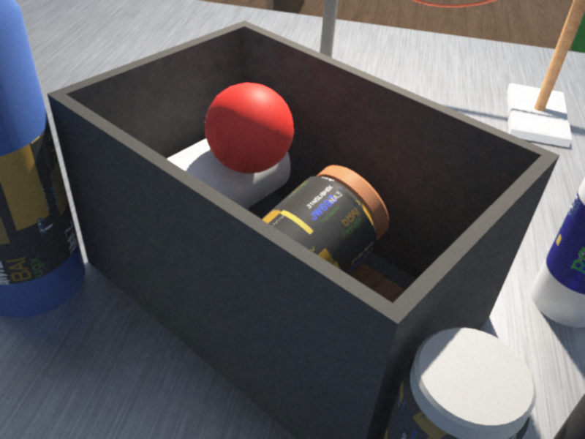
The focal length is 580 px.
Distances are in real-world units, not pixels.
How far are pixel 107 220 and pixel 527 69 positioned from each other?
2.284ft

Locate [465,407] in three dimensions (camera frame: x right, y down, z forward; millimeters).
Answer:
(82, 89, 274)

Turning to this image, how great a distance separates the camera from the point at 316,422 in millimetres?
379

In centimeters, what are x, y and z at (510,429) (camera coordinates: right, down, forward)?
(10.2, 9.8, 27.1)

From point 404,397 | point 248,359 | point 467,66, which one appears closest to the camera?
point 404,397

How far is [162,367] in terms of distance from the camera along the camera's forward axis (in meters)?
0.448

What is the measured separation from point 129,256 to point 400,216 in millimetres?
230

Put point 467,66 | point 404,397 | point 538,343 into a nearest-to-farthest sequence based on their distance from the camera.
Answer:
point 404,397 < point 538,343 < point 467,66

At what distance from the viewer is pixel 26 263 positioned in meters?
0.442

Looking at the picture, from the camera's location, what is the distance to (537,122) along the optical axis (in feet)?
2.406

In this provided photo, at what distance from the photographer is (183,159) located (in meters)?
0.462

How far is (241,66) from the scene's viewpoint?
54.8cm

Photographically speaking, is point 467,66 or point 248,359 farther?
point 467,66

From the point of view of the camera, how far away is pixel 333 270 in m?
0.300

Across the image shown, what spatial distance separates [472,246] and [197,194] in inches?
6.28

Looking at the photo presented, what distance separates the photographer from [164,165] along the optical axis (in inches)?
14.15

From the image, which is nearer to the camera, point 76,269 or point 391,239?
point 76,269

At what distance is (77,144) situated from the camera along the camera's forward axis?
42.2 centimetres

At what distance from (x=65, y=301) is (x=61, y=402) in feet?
0.319

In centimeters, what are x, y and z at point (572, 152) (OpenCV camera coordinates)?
(34.4, -8.2, 71.3)

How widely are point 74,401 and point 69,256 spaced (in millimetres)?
118

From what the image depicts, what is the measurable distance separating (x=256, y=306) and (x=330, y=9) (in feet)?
1.654
